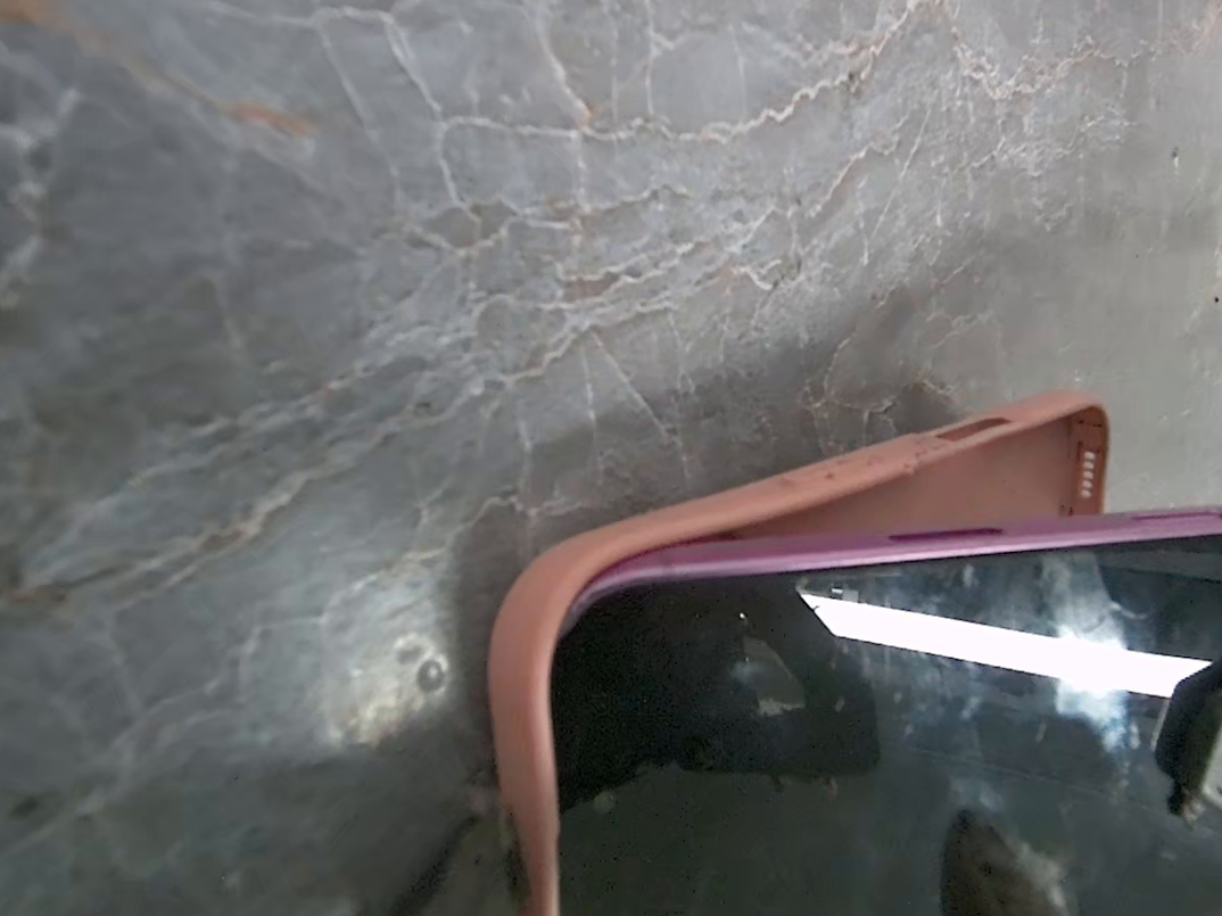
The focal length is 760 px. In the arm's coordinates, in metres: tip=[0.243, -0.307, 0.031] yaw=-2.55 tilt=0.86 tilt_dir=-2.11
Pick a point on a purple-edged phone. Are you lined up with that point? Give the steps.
Purple-edged phone: at (842, 794)
Going straight down, the gripper lands at: (693, 831)
Offset right in the picture ≈ 0.020 m
Offset up in the picture ≈ -0.001 m
Picture right, in the arm's axes = (cos(yaw), sin(yaw)) = (cos(-2.55), sin(-2.55)) = (-0.830, -0.558)
Picture up, in the arm's axes = (-sin(yaw), cos(yaw)) = (0.558, -0.830)
Move = offset right × picture right + offset up × picture up = 0.020 × (-0.830, -0.558) + (-0.001) × (0.558, -0.830) = (-0.017, -0.010) m
New position = tip + move = (0.243, -0.307) + (-0.017, -0.010) = (0.226, -0.317) m
Length of the move = √((-0.017)² + (-0.010)²) = 0.01972 m
Lined up (within 0.02 m)? 0.01972 < 0.02, so yes
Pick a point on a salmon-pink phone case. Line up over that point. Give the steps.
Salmon-pink phone case: at (808, 498)
Going straight down, the gripper lands at: (693, 831)
Offset right in the picture ≈ 0.031 m
Offset up in the picture ≈ 0.033 m
Picture right, in the arm's axes = (cos(yaw), sin(yaw)) = (cos(-2.55), sin(-2.55)) = (-0.830, -0.558)
Picture up, in the arm's axes = (-sin(yaw), cos(yaw)) = (0.558, -0.830)
Move = offset right × picture right + offset up × picture up = 0.031 × (-0.830, -0.558) + 0.033 × (0.558, -0.830) = (-0.007, -0.045) m
New position = tip + move = (0.243, -0.307) + (-0.007, -0.045) = (0.236, -0.352) m
Length of the move = √((-0.007)² + (-0.045)²) = 0.046 m
Lined up before moving (within 0.02 m)? 0.046 ≥ 0.02, so no
